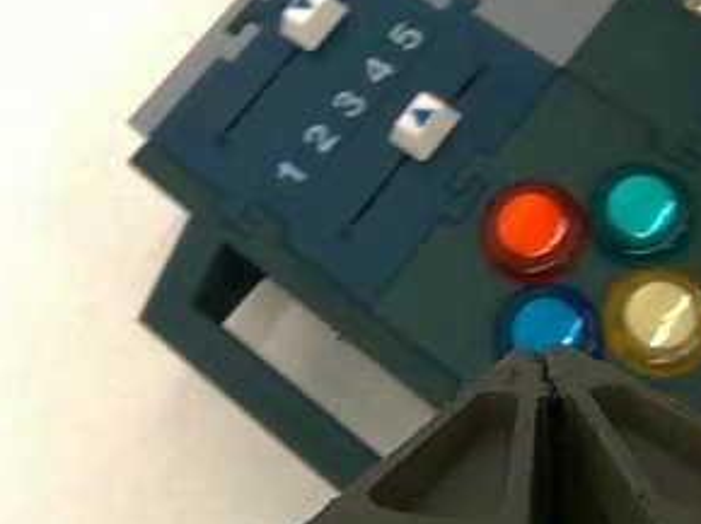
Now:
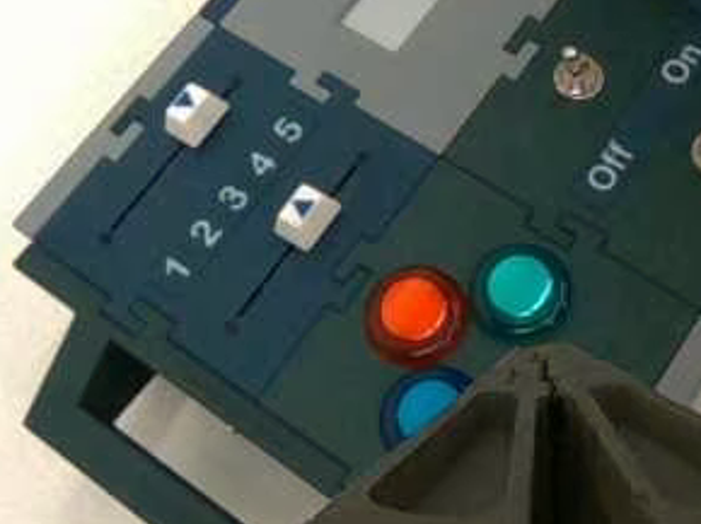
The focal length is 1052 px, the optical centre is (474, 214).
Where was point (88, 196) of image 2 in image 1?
[202, 97]
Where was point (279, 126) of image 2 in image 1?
[396, 33]
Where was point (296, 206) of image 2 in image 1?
[414, 115]
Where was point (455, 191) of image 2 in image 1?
[576, 107]
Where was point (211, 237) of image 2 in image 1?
[326, 143]
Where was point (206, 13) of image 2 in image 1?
out of view
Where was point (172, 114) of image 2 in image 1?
[289, 16]
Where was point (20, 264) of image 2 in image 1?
[135, 162]
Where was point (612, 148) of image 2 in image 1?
out of view
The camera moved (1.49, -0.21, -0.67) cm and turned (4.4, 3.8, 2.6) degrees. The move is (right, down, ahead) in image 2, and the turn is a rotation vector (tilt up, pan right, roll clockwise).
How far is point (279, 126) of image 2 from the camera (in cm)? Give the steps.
Match in image 1: (396, 33)
Lens distortion: small
With the camera's turn undone = (396, 33) rotated by (-4.4, -3.8, -2.6) degrees = (320, 120)
Shift in x = 320 - 279 = 41 px
Pixels from centre = 320 - 474 = -154 px
Depth = (focal length * move right - pixels from centre * move ahead) / shift = (1052 * 1.49 - (-154) * (-0.67)) / 41 = (1567.48 - 103.18) / 41 = 1464.3 / 41 = 35.7 cm
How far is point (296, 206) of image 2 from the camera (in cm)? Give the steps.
Match in image 1: (414, 115)
Lens distortion: small
With the camera's turn undone = (414, 115) rotated by (-4.4, -3.8, -2.6) degrees = (341, 200)
Shift in x = 341 - 296 = 45 px
Pixels from centre = 341 - 474 = -133 px
Depth = (focal length * move right - pixels from centre * move ahead) / shift = (1052 * 1.49 - (-133) * (-0.67)) / 45 = (1567.48 - 89.11) / 45 = 1478.37 / 45 = 32.9 cm
